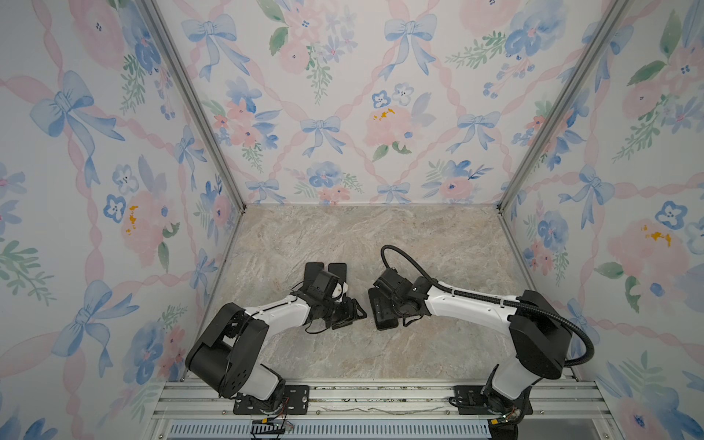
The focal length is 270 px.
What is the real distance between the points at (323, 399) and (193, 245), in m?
0.637
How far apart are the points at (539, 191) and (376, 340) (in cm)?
82.2
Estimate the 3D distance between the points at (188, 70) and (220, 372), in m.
0.870
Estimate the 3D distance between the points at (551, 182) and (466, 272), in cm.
43.4
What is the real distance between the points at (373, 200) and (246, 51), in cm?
71.1
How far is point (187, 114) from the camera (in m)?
0.889
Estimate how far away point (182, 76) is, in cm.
81.7
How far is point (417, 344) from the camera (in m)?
0.857
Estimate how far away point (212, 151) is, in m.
1.011
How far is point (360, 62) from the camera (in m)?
0.830
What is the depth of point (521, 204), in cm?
115.5
